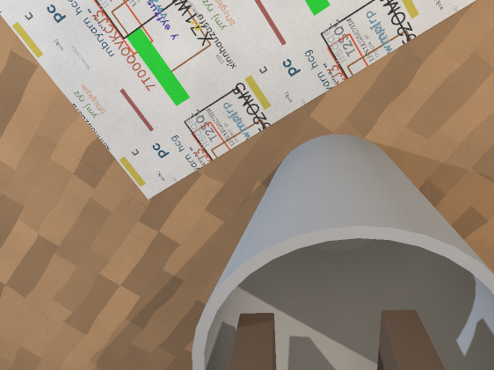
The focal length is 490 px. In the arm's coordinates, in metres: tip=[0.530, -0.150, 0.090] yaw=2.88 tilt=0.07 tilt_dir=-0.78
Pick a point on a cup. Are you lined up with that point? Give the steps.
Cup: at (358, 277)
Going straight down, the gripper lands at: (320, 200)
Gap right in the image ~ 0.015 m
Gap up in the image ~ -0.027 m
Image right, in the arm's axes = (cos(yaw), sin(yaw)) = (cos(2.88), sin(2.88)) = (-0.966, 0.259)
Image up, in the arm's axes = (-sin(yaw), cos(yaw)) = (-0.259, -0.966)
Move = gap right * image right + gap up * image up = 0.015 * (-0.966, 0.259) + (-0.027) * (-0.259, -0.966) = (-0.007, 0.030) m
New position = tip + move = (0.530, -0.150) + (-0.007, 0.030) = (0.523, -0.120) m
Distance to move = sqrt((-0.007)**2 + 0.030**2) = 0.031 m
Lined up (within 0.02 m)? 0.031 >= 0.02, so no
